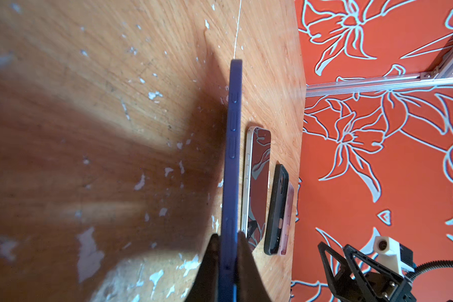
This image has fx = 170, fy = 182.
Q1. To reach the blue case at pixel column 231, row 156, how far do I go left or right, up or down, forward or back? I need it in cm.
A1. 0.4 right; 4.3 up; 1.6 forward

